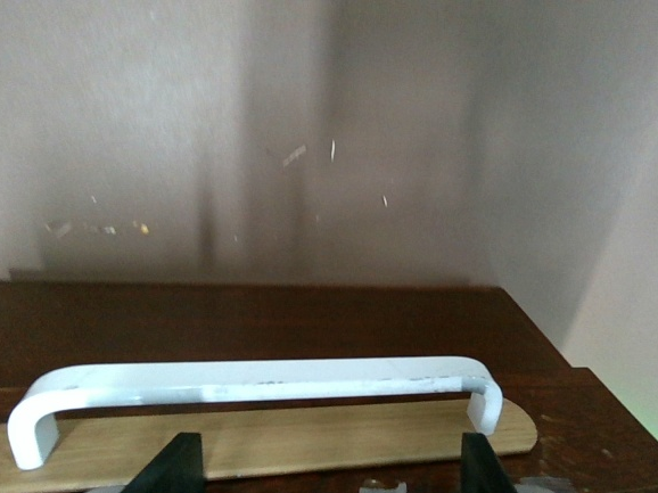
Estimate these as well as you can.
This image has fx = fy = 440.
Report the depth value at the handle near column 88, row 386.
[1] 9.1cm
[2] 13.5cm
2

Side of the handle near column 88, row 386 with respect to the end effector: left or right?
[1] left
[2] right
1

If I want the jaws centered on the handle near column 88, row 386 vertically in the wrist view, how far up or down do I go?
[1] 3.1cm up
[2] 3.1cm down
1

